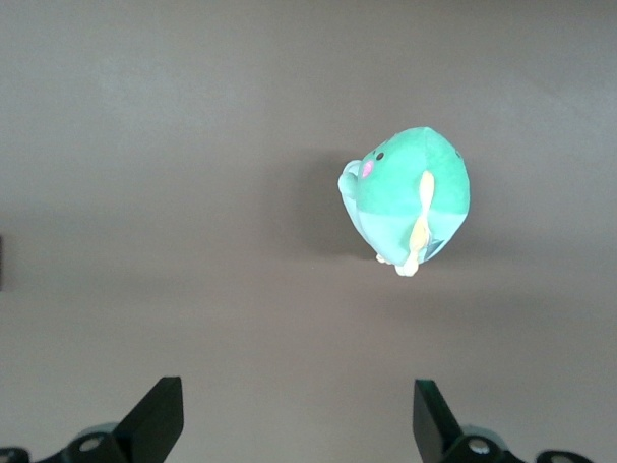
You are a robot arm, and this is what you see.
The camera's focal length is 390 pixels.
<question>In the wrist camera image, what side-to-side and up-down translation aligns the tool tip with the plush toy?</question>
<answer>right: 7.7 centimeters / up: 8.3 centimeters</answer>
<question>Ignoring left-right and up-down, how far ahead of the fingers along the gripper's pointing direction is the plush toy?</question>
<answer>approximately 17.4 centimeters</answer>
